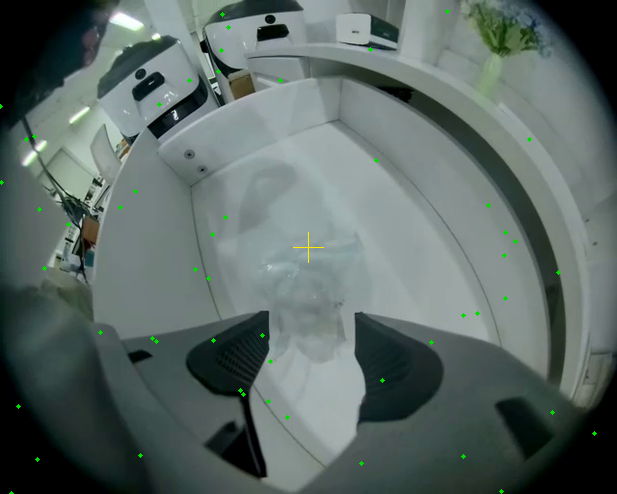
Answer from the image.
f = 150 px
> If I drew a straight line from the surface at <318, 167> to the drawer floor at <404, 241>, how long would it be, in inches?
5.4 inches
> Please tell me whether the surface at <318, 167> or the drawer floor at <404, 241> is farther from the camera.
The surface at <318, 167>
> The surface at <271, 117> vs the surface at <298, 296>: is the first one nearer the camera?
No
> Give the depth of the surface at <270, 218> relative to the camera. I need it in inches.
6.3 inches
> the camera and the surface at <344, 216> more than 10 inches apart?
No
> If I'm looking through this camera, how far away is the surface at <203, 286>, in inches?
5.2 inches
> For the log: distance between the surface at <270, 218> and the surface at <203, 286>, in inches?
4.2 inches
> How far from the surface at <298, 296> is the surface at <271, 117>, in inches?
9.3 inches
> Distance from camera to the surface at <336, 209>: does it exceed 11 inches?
No
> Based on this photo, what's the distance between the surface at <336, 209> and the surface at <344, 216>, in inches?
0.5 inches
